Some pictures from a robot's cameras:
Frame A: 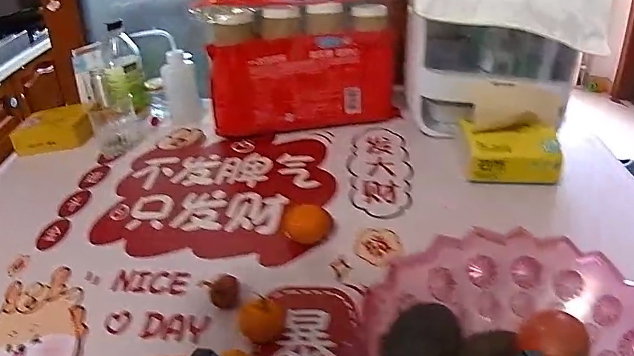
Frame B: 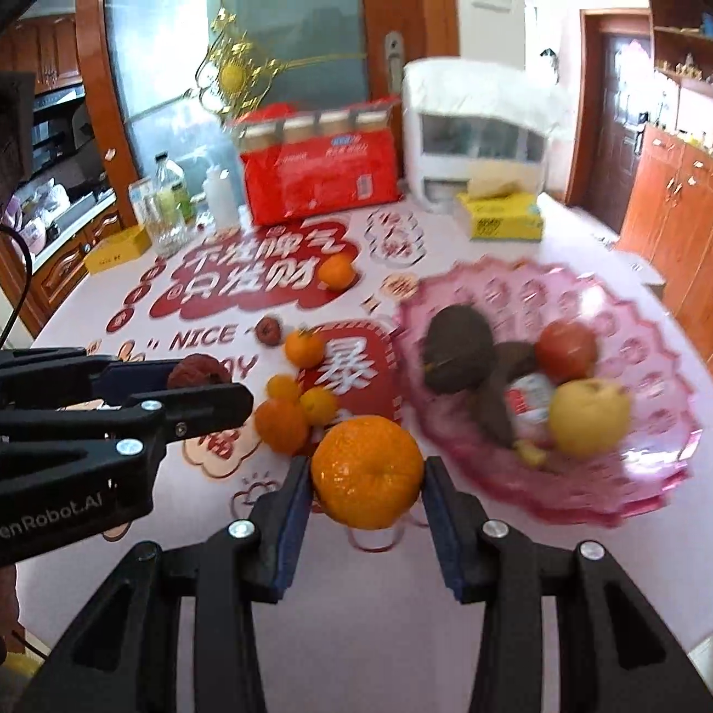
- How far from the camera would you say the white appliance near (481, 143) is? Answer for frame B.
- approximately 17.8 inches
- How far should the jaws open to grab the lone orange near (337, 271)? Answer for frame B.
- approximately 1.7 inches
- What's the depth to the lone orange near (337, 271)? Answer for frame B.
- approximately 15.1 inches
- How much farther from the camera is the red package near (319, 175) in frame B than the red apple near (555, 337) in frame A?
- 8.2 inches
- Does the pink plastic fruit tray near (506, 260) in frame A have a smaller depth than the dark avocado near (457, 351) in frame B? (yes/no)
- no
